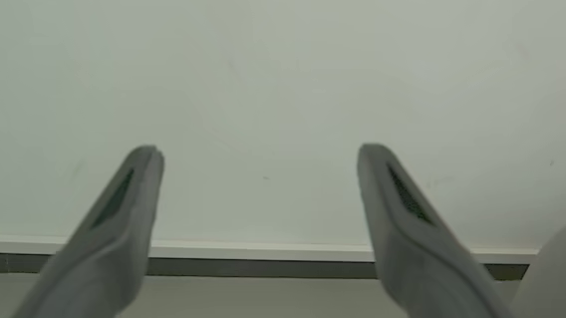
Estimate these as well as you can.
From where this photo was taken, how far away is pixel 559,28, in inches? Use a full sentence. Measured from the camera, pixel 559,28 is 28.3 in away.
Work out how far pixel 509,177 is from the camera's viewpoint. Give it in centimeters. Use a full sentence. Pixel 509,177 is at a depth of 85.1 cm.
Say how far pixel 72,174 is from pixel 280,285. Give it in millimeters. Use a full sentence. The estimated distance from pixel 280,285 to pixel 72,174 is 389 mm.
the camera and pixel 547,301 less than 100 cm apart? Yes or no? Yes.
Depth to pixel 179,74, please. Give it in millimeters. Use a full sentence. Looking through the camera, pixel 179,74 is about 643 mm away.
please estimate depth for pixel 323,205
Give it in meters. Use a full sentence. Seen from the camera, pixel 323,205 lies at a depth of 0.805 m.
